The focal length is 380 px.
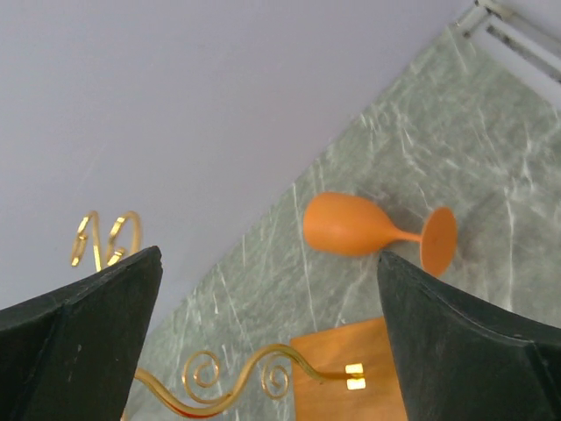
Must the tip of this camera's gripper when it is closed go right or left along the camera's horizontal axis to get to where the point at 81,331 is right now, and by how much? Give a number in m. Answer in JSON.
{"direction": "left", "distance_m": 0.043}

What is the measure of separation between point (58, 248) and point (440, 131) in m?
0.62

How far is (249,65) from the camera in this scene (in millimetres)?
487

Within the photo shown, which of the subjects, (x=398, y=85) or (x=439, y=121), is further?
(x=398, y=85)

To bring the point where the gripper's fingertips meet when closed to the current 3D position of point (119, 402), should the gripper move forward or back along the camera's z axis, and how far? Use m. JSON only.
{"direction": "back", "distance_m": 0.036}

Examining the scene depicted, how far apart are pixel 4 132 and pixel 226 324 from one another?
1.485 ft

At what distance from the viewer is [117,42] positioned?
42.6 cm

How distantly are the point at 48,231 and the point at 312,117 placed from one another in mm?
458

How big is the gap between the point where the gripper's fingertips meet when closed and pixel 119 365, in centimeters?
6.3

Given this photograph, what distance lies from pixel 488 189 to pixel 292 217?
0.31m

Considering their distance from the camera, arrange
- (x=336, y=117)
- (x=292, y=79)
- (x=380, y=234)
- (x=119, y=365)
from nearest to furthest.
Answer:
(x=119, y=365) → (x=380, y=234) → (x=292, y=79) → (x=336, y=117)

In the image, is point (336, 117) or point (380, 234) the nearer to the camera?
point (380, 234)

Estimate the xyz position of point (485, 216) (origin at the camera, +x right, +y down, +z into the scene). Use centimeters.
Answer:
(22.1, 0.6, 40.7)

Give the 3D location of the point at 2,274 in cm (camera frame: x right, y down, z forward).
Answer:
(-48.0, 11.0, 65.2)

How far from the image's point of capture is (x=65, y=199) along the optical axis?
1.875 feet

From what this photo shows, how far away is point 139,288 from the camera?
0.419 ft

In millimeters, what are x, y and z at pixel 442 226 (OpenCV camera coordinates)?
(170, 17, 398)

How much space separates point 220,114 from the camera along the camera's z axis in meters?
0.53

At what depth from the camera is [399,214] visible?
488mm

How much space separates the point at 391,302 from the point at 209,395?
650 mm

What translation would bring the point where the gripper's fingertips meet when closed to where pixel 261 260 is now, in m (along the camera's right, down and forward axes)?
(-0.028, 0.070, 0.518)

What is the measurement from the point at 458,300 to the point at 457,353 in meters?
0.02

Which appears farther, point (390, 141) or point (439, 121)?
point (390, 141)

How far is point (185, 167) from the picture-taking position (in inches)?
23.00

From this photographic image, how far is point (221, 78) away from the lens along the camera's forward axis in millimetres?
492

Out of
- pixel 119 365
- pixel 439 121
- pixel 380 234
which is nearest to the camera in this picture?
pixel 119 365

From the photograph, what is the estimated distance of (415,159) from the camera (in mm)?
490
